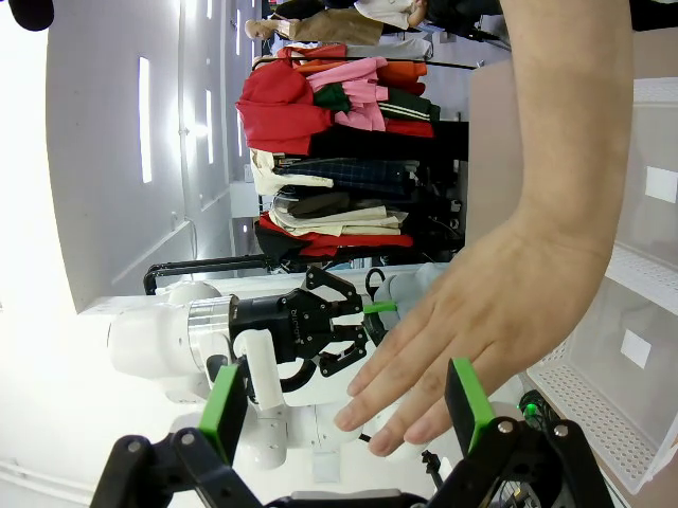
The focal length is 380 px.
Can you tell how far the surface at (x=77, y=100) is from the camera in m? Digits only.
1.72
how far away is the surface at (x=51, y=223) from the camera in this shot
I need it in m. Digits only.
1.59
Quick check: how far is the surface at (x=482, y=316) from the surface at (x=184, y=211) in m? Digits only.
3.97
I'd like to know how much farther the surface at (x=45, y=290) is than the surface at (x=482, y=316) from where the camera is. I need it in m. Digits only.
1.49
Find out if the surface at (x=184, y=211) is farther than 9 metres from the camera
no
If I'm looking through this camera, how far away is the surface at (x=557, y=404) in m? Digits only.
0.45
